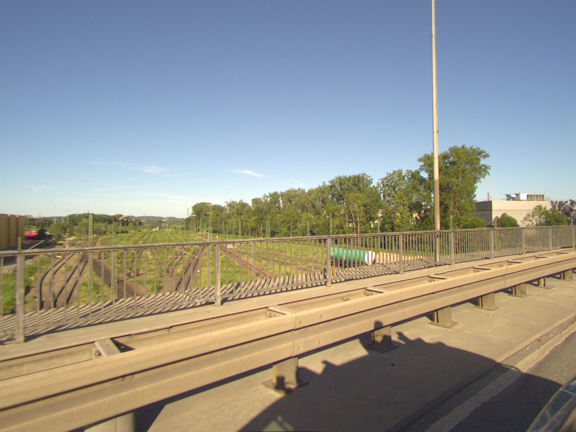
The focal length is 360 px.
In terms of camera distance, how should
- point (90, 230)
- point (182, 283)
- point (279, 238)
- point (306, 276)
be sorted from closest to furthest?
point (279, 238), point (90, 230), point (182, 283), point (306, 276)

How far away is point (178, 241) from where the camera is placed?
5.12 meters

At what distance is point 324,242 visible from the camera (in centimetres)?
705

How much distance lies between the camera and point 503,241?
39.9 ft

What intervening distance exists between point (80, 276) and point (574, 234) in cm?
7486

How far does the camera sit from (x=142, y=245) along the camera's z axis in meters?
4.81

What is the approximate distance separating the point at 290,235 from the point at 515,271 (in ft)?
11.7

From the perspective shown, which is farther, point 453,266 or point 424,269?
point 453,266

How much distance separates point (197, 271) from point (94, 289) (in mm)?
22648

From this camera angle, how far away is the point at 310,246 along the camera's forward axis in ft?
22.3

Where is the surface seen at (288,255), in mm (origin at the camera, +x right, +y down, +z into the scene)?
(2, 691, 6516)

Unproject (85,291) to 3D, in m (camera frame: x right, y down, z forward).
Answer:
(-30.03, 10.69, 52.74)

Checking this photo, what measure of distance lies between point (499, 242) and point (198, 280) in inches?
2209

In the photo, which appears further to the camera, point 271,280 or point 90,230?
point 271,280

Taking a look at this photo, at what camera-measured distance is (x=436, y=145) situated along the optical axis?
34.0ft

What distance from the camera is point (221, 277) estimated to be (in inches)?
2406

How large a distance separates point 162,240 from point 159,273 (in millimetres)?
72173

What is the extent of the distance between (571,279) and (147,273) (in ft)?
237

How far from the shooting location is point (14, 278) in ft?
204

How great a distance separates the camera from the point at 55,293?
2032 inches

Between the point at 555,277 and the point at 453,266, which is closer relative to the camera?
the point at 555,277

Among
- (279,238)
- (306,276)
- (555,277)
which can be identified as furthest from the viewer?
(306,276)

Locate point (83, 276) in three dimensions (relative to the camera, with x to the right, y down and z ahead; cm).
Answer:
(-3815, 1081, 6637)
